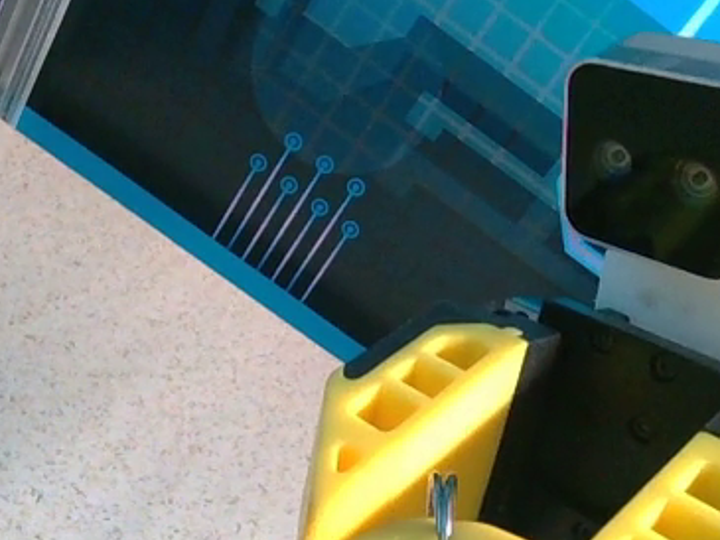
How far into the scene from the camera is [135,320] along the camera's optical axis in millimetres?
623

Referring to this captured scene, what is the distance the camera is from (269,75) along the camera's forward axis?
0.729 m

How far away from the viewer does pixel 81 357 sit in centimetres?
56.0

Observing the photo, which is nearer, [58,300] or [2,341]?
[2,341]

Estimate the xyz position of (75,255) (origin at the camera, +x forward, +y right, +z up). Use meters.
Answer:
(0.649, -0.230, 0.012)

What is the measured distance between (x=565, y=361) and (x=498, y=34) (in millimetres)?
535

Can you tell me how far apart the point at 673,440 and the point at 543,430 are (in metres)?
0.032

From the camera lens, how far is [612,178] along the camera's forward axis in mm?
162

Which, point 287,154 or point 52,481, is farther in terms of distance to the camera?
point 287,154

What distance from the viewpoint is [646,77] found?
14.6 cm

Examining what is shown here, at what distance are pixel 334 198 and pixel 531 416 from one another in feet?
1.929

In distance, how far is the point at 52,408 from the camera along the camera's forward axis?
20.16 inches

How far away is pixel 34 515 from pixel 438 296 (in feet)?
1.372

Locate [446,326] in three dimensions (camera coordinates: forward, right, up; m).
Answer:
(0.167, 0.019, -0.012)

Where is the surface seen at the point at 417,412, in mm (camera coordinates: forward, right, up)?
(144, 11, -27)

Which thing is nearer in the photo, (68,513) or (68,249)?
(68,513)

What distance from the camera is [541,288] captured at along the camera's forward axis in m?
0.721

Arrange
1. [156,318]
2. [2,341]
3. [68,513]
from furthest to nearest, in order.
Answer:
1. [156,318]
2. [2,341]
3. [68,513]

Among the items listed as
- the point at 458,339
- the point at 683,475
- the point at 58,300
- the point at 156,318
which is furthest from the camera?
the point at 156,318

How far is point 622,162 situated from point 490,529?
9.9cm

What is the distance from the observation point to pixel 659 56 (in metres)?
0.150

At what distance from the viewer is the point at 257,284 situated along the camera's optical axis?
2.574 ft

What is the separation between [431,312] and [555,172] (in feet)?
1.781
